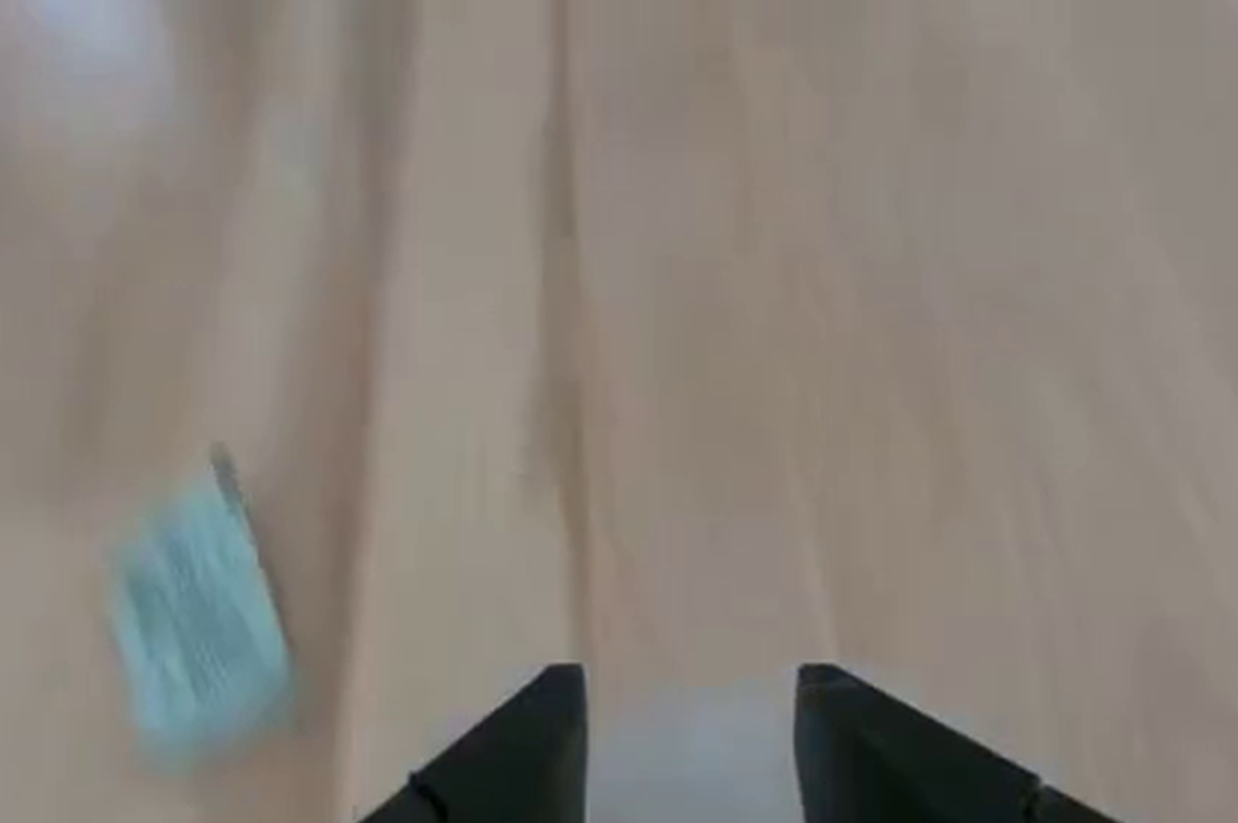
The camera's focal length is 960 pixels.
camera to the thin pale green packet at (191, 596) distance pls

Approximately 196 mm

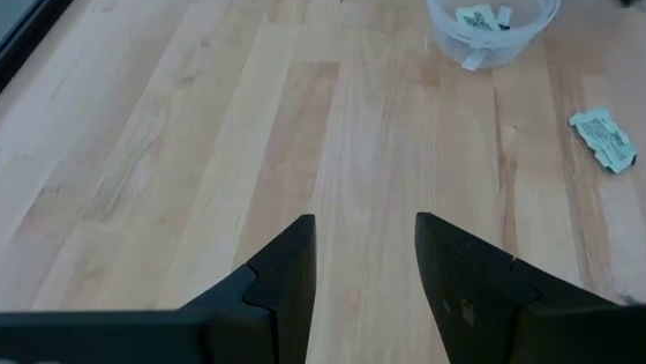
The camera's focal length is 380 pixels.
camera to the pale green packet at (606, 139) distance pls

Approximately 286 mm

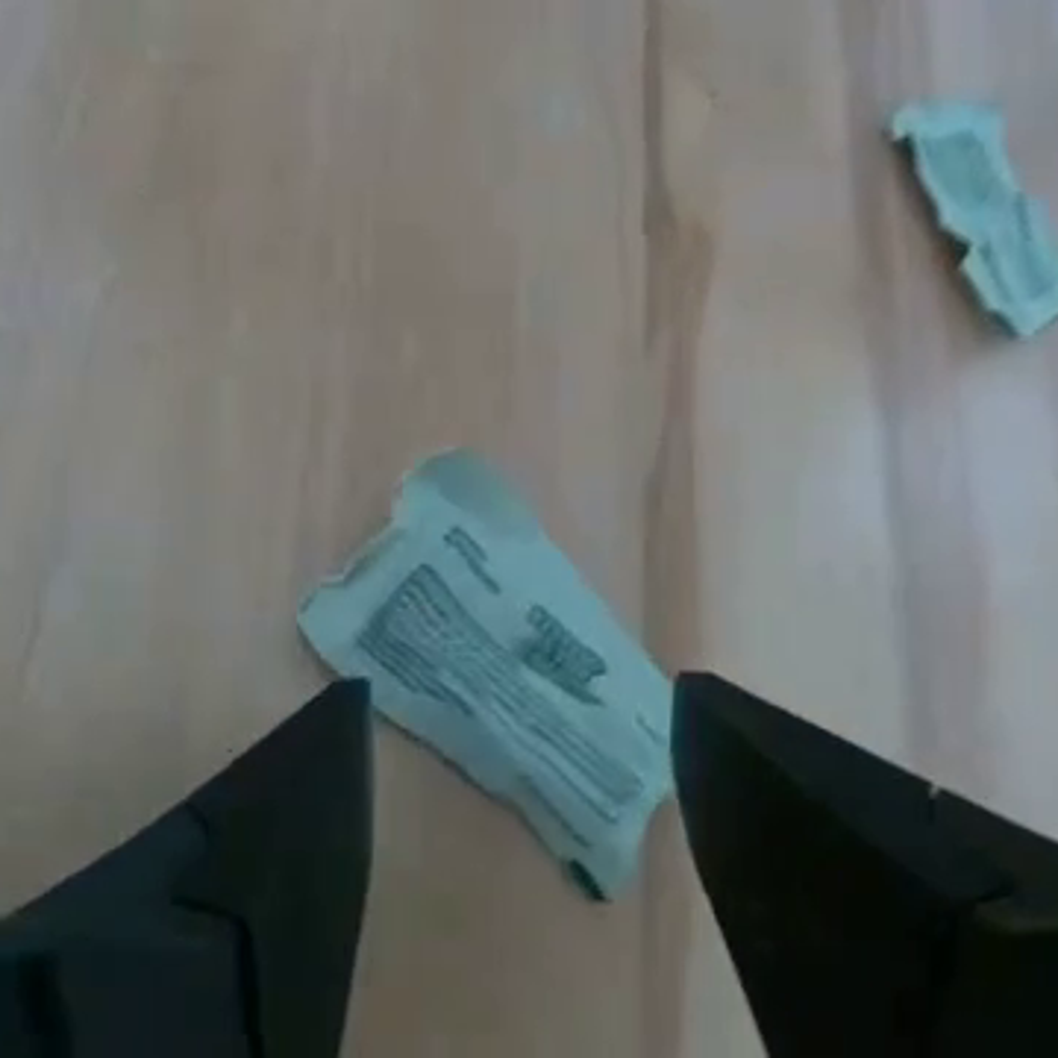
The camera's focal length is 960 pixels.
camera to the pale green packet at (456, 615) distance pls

Approximately 125 mm

